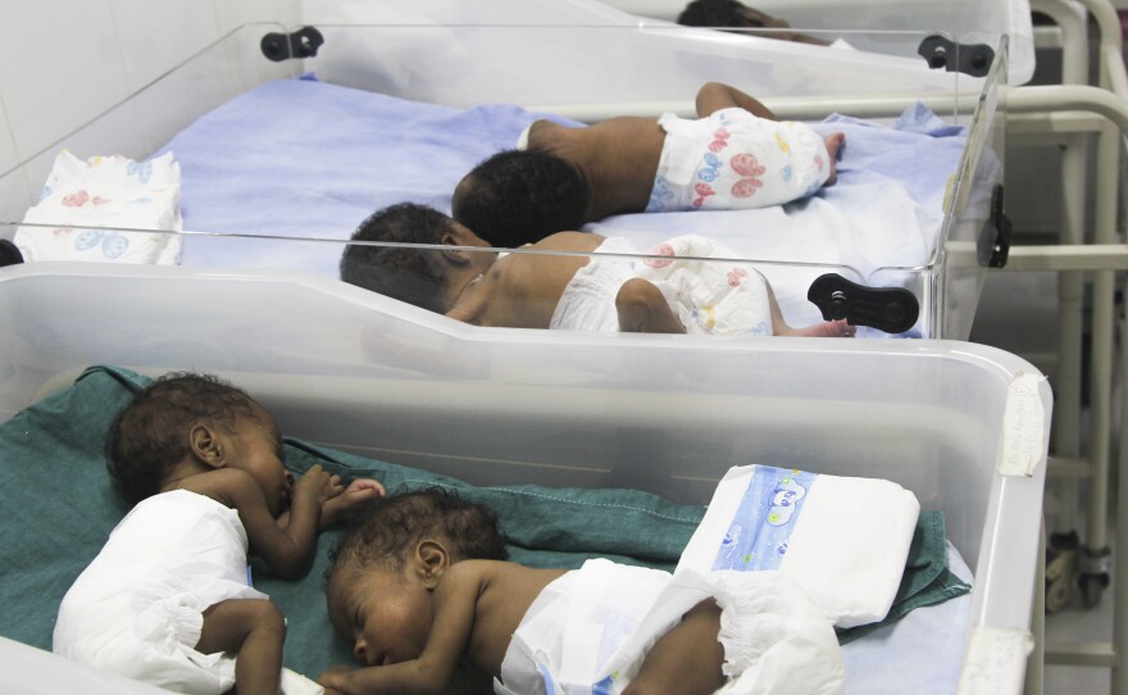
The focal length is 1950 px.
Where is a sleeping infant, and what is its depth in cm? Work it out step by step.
Location: (564, 280)
Edges: (345, 253), (853, 330)
Size in pixels = sqrt((853 - 345)^2 + (330 - 253)^2) = 514 px
Real size: about 41.0 cm
Depth = focal length * real size / size in pixels = 1950 * 41.0 / 514 = 155.5 cm
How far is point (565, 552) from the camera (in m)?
1.552
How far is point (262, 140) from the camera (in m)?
2.166
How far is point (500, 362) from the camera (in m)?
1.585
